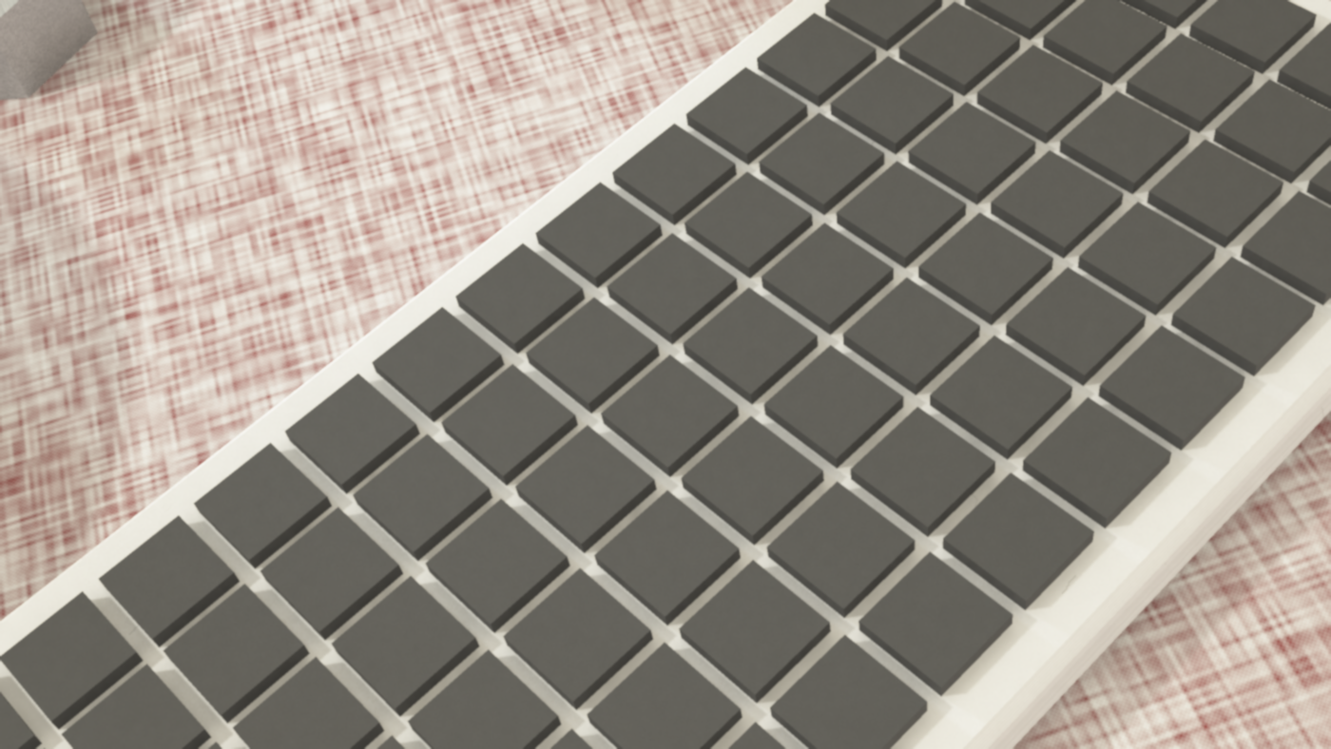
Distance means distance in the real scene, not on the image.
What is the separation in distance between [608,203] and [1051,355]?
0.275ft

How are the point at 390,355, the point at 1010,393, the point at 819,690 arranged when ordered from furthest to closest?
the point at 390,355 > the point at 1010,393 > the point at 819,690

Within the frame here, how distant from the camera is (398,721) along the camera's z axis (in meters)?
0.261

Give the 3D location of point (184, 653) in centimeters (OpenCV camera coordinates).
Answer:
(-7.4, 4.3, 26.9)

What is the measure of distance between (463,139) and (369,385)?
7.5cm

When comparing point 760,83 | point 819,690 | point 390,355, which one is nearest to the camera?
point 819,690

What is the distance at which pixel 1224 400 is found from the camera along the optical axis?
0.901 feet

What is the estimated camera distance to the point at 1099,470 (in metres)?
0.269

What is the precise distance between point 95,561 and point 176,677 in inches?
1.11

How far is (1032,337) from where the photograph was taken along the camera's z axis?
28.5 centimetres

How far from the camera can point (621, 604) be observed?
26.5cm

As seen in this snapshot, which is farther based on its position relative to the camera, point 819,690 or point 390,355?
point 390,355

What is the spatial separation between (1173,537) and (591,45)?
165mm

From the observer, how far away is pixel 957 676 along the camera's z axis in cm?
25.3

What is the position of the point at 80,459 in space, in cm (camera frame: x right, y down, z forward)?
(-10.6, 1.5, 31.6)

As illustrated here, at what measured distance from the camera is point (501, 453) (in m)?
0.284

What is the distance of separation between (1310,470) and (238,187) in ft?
0.689

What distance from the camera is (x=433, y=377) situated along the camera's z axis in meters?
0.295

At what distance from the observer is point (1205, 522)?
0.269 metres

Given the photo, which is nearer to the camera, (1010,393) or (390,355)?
(1010,393)

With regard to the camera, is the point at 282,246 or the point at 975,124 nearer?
the point at 975,124

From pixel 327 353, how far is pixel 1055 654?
0.145 meters

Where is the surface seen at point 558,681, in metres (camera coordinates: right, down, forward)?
(-0.016, 0.046, 0.259)
